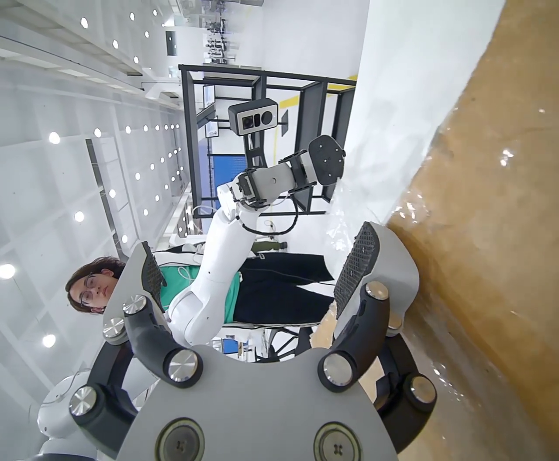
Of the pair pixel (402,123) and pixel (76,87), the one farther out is pixel (76,87).
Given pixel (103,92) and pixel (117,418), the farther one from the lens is pixel (103,92).
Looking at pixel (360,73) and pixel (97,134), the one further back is pixel (97,134).
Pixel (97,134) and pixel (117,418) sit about 548.1cm from each other.
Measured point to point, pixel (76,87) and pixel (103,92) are 63.7cm apart.
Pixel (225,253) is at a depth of 45.4cm.
